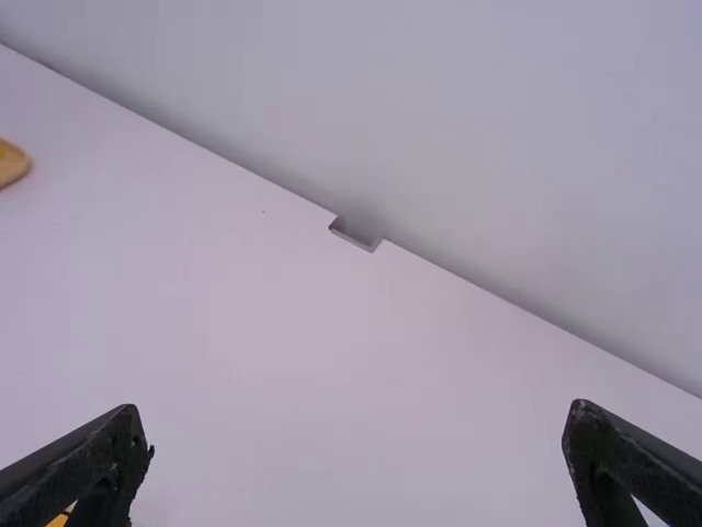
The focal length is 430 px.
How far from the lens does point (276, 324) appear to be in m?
0.437

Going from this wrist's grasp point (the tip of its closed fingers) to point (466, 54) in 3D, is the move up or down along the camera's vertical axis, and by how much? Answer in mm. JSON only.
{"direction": "up", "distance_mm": 231}

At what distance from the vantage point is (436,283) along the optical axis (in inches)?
20.04

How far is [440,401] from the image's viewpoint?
1.356 feet

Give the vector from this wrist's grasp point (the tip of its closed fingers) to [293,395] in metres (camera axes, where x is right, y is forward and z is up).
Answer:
(-0.054, 0.297, -0.081)

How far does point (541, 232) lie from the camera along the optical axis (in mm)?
464

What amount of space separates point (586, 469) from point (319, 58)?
0.469 meters

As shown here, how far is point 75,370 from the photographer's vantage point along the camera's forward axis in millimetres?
372

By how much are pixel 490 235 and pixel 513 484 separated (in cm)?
25.8

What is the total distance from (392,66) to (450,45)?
0.062 m

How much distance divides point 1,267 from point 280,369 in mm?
297

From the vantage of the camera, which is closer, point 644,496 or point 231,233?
point 644,496

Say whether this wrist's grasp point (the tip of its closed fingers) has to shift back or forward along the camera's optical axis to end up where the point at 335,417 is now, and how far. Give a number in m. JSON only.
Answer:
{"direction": "forward", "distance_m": 0.291}

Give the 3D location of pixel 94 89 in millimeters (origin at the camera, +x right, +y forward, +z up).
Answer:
(-402, 665, 279)

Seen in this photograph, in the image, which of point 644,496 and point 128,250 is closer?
point 644,496

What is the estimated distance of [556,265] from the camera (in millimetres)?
480

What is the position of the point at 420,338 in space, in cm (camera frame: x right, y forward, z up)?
(7.2, 45.5, -7.4)

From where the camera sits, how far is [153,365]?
0.387 m

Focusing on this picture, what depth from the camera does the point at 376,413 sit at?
39.5cm

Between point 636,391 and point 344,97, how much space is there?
45.1 centimetres

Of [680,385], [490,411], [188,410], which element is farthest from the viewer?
[680,385]

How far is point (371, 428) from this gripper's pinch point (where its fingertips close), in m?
0.310

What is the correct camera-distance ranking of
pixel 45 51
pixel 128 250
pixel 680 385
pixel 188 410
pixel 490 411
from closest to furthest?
pixel 188 410
pixel 490 411
pixel 128 250
pixel 680 385
pixel 45 51

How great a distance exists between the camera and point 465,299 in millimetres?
501

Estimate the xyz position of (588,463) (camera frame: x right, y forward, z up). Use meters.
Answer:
(0.047, 0.085, -0.039)

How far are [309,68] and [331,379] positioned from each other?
334 millimetres
